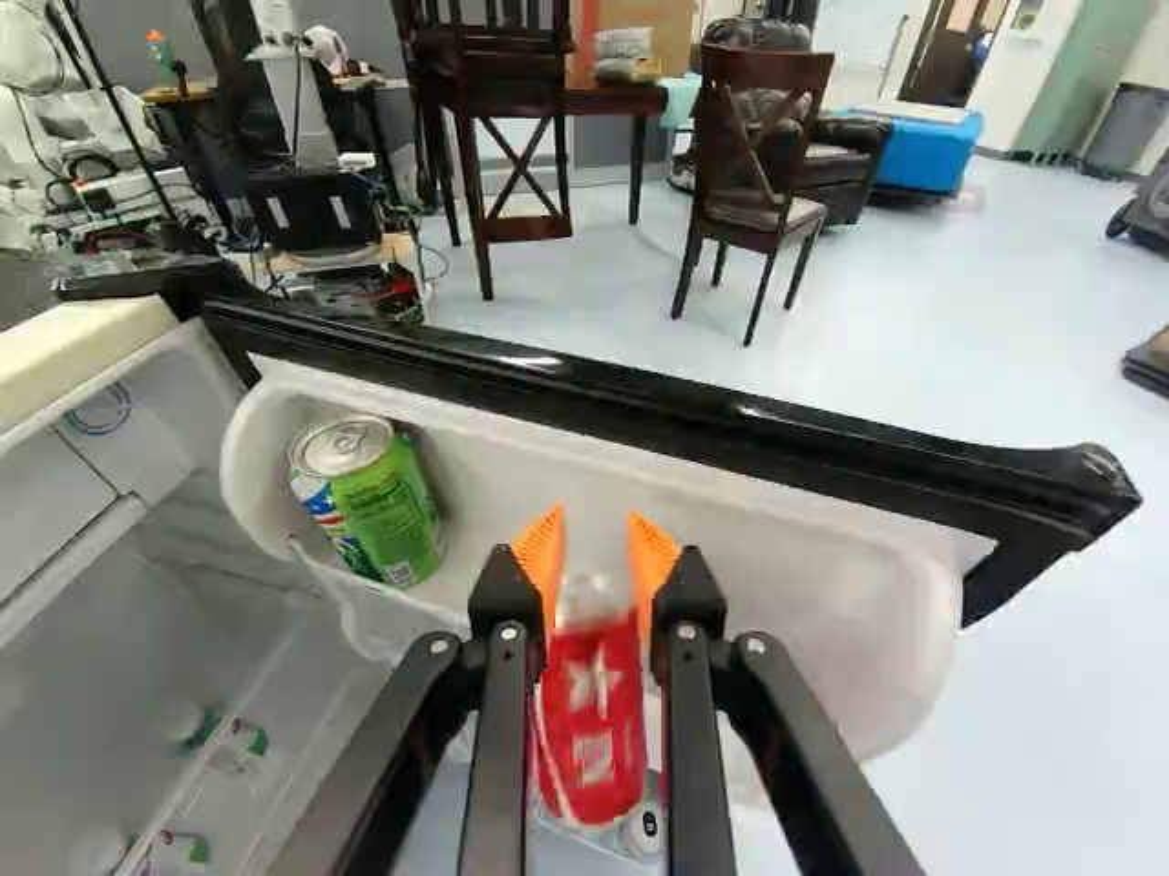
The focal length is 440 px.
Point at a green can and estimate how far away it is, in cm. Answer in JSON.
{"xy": [368, 460], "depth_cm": 25.0}
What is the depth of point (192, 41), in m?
1.950
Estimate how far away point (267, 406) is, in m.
0.261
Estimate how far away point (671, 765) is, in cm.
9.2
